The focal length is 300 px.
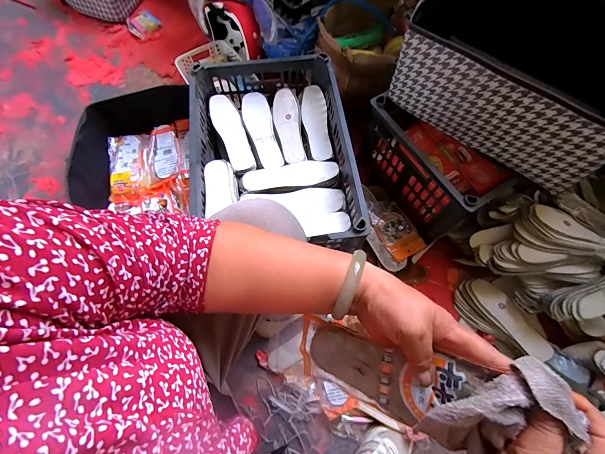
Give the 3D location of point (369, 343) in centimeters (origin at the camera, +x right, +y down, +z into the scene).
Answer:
(6.8, 11.7, 30.7)

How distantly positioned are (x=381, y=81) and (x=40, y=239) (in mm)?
827

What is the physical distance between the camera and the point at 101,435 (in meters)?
0.17

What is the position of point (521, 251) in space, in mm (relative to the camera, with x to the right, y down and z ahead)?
(502, 56, 698)

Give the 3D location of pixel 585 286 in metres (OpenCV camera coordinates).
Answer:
(0.606, 0.128, 0.652)

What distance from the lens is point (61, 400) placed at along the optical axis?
0.17 m

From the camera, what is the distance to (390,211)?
0.84 m

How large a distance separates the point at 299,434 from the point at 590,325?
0.71 m

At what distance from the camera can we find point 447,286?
2.691ft

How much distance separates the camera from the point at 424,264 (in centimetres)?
84.5

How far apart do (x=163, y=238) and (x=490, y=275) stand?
0.83 meters

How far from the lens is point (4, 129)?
1039 mm

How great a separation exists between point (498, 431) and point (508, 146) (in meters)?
0.54

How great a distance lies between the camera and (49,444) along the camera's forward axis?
15.1 centimetres

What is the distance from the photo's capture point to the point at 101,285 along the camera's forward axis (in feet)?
0.70

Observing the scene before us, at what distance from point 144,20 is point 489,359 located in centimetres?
154.2

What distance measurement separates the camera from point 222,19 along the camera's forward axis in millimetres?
1001

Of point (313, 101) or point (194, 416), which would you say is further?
point (313, 101)

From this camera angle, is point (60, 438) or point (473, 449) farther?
point (473, 449)

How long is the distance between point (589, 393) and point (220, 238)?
87.4 centimetres

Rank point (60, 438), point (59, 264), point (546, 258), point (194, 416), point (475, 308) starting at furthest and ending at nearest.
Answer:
point (475, 308)
point (546, 258)
point (194, 416)
point (59, 264)
point (60, 438)

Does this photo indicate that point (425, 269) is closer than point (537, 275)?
No

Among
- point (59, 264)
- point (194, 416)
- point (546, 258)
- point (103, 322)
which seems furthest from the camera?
point (546, 258)
